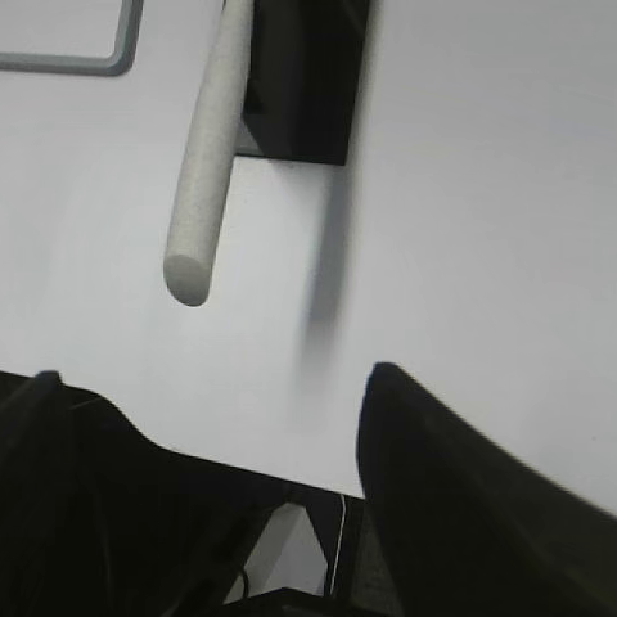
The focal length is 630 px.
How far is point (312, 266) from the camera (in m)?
0.369
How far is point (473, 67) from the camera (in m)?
0.359
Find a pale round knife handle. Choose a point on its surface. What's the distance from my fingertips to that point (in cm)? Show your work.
Where the fingertips would meet: at (216, 417), depth ≈ 12.1 cm
Pale round knife handle: at (217, 109), depth ≈ 24.1 cm
Ahead = object depth - fingertip depth = 24.1 - 12.1 = 12.0 cm
Right of the fingertips ≈ -0.1 cm
Down from the fingertips ≈ -9.2 cm
Straight-line distance = √(ahead² + right² + down²) = √(12.0² + (-0.1)² + (-9.2)²) = 15.1 cm
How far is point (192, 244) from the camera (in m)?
0.232
